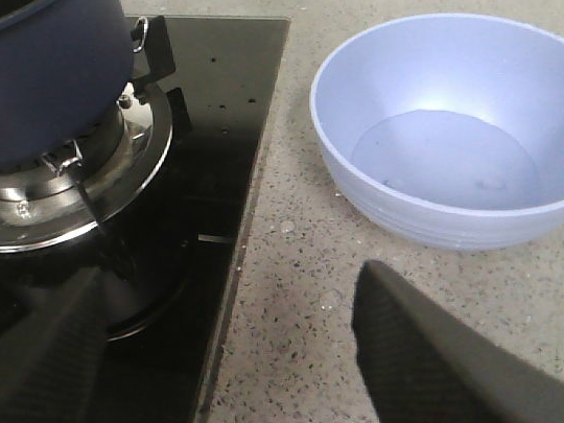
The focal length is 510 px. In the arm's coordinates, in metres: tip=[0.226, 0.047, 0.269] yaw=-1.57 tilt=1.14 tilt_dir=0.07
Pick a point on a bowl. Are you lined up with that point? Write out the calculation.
Bowl: pixel (437, 109)
Spot straight below the gripper: below the picture
Offset right in the picture ≈ 0.116 m
Offset up in the picture ≈ 0.193 m
Picture right, in the arm's axes = (cos(yaw), sin(yaw)) = (cos(-1.57), sin(-1.57)) = (0.001, -1.000)
Picture up, in the arm's axes = (-sin(yaw), cos(yaw)) = (1.000, 0.001)
Move = offset right · picture right + offset up · picture up = 0.116 · (0.001, -1.000) + 0.193 · (1.000, 0.001) = (0.193, -0.116) m
Target = tip + move = (0.226, 0.047) + (0.193, -0.116) = (0.419, -0.069) m
Length of the move = √(0.193² + (-0.116)²) = 0.225 m
Lined up (within 0.02 m)? 0.225 ≥ 0.02, so no
